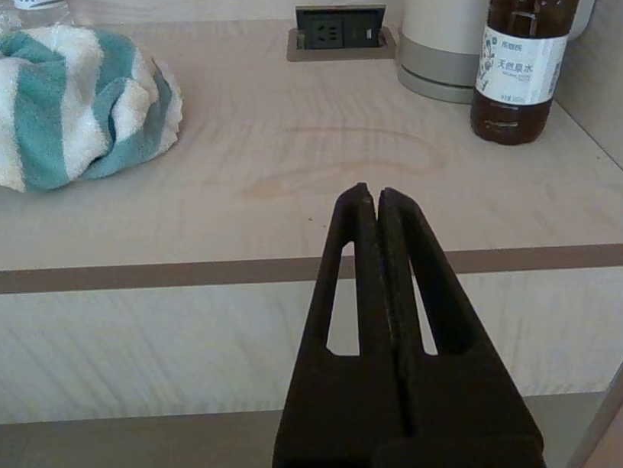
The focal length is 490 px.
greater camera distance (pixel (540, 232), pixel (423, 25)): pixel (423, 25)
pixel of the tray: no tray visible
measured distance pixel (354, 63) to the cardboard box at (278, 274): can't see any cardboard box
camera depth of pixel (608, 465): 17 in
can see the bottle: yes
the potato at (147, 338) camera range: no potato in view
